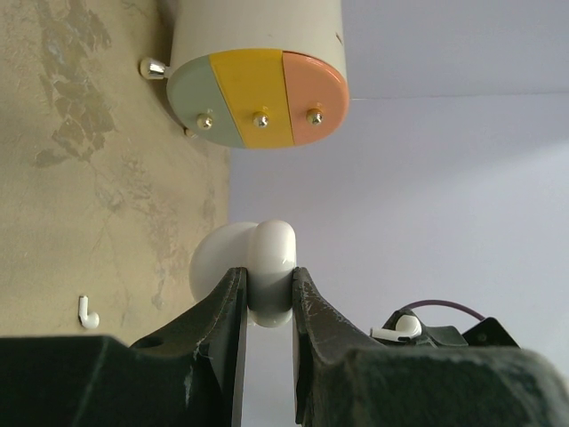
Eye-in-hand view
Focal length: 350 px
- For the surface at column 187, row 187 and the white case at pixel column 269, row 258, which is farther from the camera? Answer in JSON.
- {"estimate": "surface at column 187, row 187"}
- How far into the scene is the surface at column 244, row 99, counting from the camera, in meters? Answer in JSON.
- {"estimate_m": 0.436}
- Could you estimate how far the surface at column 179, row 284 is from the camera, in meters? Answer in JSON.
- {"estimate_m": 0.532}
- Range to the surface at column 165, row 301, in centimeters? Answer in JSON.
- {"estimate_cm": 48.4}
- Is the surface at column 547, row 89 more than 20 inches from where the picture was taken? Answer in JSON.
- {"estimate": true}
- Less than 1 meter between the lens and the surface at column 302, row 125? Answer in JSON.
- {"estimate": true}
